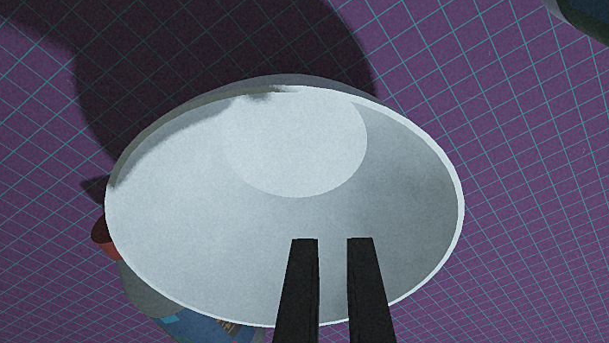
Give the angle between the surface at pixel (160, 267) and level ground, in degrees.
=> 75
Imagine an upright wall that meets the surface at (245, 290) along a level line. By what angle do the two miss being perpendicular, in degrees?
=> 70
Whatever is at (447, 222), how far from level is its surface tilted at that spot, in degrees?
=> 75
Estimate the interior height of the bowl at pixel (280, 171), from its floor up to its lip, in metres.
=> 0.059
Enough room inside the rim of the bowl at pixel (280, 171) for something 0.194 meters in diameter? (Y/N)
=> N
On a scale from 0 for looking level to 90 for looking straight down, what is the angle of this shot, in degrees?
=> 50
